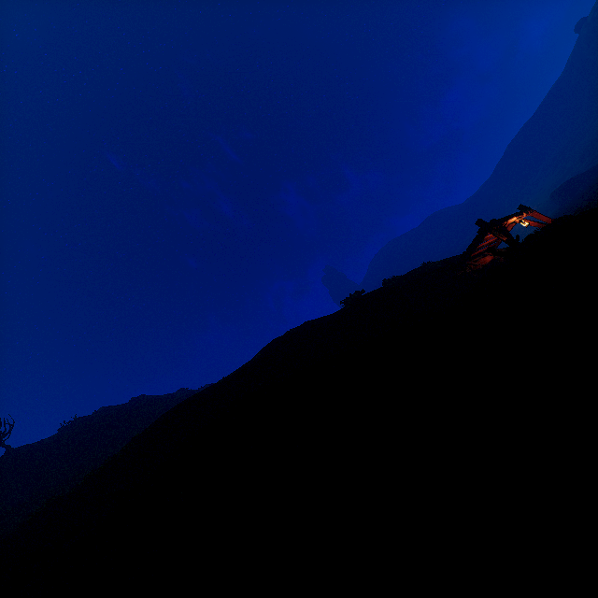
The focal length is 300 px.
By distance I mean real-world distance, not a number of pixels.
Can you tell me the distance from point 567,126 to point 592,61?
14.5m

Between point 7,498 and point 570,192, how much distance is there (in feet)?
248

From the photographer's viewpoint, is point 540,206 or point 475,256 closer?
point 475,256

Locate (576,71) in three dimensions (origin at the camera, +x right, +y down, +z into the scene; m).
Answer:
(68.16, -55.98, 73.56)

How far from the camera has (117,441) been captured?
25453 mm

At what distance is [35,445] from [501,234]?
37489mm

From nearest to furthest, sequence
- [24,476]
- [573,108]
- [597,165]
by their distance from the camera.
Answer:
[24,476], [597,165], [573,108]

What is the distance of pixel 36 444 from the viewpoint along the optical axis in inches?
1036

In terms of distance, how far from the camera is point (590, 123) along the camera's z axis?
213 ft

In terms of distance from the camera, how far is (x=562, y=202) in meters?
48.9

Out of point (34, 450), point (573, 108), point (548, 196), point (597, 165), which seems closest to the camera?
point (34, 450)

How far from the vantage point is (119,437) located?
2608cm

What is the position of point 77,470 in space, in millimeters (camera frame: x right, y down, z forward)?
(-16131, 12463, 21734)

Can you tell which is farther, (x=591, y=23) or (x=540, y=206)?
(x=591, y=23)

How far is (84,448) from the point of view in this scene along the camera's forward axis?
2502 cm

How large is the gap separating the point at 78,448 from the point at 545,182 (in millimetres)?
102620

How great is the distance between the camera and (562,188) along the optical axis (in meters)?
48.0

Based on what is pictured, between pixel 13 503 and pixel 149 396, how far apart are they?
46.1 feet

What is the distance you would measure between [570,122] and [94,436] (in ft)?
381

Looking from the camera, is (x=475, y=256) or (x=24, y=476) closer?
(x=475, y=256)

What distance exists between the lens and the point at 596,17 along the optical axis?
63375 millimetres

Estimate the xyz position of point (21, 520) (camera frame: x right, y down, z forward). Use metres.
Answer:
(-12.32, 9.87, 13.30)

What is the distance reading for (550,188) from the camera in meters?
64.8
